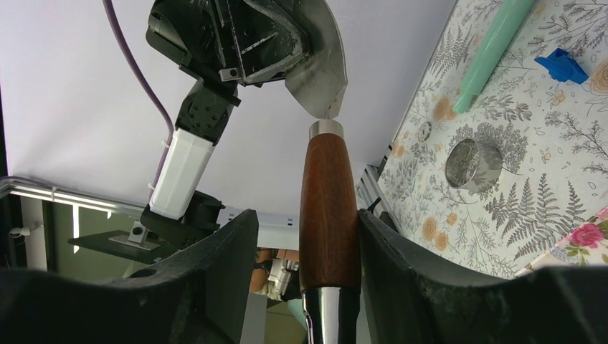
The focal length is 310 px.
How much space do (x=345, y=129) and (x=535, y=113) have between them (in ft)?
1.571

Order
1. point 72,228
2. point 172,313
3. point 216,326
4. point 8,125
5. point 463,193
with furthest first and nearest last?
point 72,228
point 8,125
point 463,193
point 216,326
point 172,313

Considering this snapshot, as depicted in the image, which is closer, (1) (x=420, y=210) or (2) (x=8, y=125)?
(1) (x=420, y=210)

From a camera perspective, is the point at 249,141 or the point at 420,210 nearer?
the point at 420,210

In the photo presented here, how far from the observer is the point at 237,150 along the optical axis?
81.5cm

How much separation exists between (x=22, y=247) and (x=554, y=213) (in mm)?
3584

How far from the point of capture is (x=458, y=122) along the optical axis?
0.508m

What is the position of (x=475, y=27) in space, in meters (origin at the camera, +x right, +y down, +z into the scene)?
(0.286, -0.251, 0.520)

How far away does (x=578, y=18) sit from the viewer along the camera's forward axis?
33.9cm

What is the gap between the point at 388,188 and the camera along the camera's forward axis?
0.697 metres

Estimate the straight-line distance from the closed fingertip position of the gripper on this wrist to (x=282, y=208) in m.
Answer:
0.772

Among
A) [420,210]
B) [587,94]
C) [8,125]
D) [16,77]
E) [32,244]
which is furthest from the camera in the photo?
[32,244]

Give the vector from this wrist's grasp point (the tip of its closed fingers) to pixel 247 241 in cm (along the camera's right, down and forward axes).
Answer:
(-2.2, 0.7, -2.9)

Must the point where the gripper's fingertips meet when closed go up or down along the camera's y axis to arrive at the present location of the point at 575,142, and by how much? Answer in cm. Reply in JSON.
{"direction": "up", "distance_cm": 5.2}

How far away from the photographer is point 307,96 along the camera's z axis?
0.231 m

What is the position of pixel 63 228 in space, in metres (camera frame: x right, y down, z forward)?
(-2.247, 0.487, 2.829)

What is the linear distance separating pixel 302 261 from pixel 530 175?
350 mm

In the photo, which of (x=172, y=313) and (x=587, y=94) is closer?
(x=172, y=313)

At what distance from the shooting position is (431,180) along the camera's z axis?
0.541 meters

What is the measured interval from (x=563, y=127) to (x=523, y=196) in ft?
0.274

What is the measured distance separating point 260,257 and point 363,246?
4.848ft

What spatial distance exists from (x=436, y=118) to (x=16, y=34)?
0.887m

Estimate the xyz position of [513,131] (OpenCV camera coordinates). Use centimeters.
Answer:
(26.3, -5.6, 39.1)

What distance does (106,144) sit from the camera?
0.791 m

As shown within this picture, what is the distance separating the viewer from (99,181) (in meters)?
0.842

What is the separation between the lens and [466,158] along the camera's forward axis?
44.0 cm

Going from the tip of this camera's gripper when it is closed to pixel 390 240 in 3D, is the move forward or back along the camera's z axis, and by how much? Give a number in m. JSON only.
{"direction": "back", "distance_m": 0.050}
